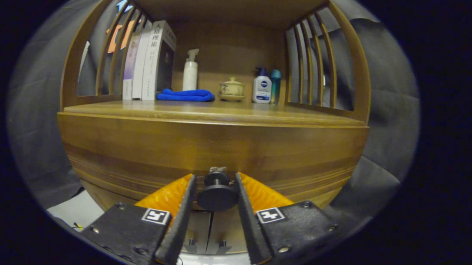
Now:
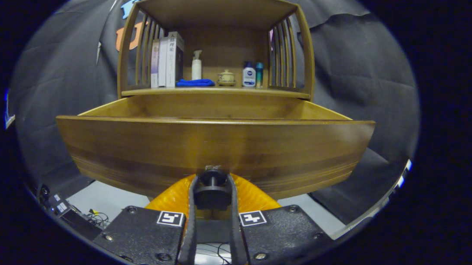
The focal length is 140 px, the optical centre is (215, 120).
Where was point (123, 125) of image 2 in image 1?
moved
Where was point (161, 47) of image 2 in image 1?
[141, 41]
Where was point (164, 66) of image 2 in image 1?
[142, 68]
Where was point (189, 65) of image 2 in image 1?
[181, 69]
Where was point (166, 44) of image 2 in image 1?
[147, 38]
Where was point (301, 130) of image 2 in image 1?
moved
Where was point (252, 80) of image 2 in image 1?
[267, 93]
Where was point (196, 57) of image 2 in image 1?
[191, 59]
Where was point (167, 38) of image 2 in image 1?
[151, 29]
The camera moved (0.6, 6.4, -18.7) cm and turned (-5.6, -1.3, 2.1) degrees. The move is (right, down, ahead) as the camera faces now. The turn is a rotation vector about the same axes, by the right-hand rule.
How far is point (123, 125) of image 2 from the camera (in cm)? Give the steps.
Match in image 1: it moved, so can't triangulate
Estimated depth ≈ 12.6 cm
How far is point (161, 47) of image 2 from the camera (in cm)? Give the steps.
Match in image 1: (141, 41)
Lens distortion: too large to triangulate
Estimated depth ≈ 45.0 cm
